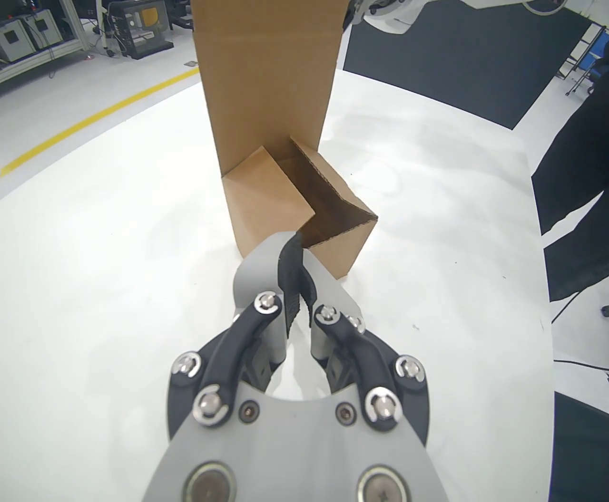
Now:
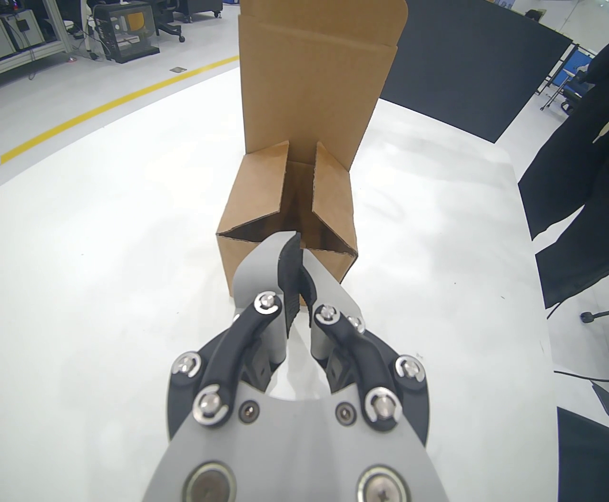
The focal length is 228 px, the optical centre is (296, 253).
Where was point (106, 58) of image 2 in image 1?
[122, 55]
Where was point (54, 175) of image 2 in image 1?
[79, 167]
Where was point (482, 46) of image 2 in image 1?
[498, 31]
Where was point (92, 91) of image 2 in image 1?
[109, 88]
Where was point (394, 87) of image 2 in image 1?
[408, 74]
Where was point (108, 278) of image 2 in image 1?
[129, 258]
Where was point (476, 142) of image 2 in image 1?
[491, 129]
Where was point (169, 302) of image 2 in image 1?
[183, 279]
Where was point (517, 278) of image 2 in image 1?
[522, 264]
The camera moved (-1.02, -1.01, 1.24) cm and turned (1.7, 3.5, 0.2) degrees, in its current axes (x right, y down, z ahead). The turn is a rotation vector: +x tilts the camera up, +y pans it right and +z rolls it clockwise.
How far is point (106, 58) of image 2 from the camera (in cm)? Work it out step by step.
Same point in image 1: (122, 55)
Lens distortion: too large to triangulate
Estimated depth ≈ 193.4 cm
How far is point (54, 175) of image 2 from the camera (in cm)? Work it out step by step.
Same point in image 1: (79, 167)
Lens distortion: too large to triangulate
Estimated depth ≈ 24.1 cm
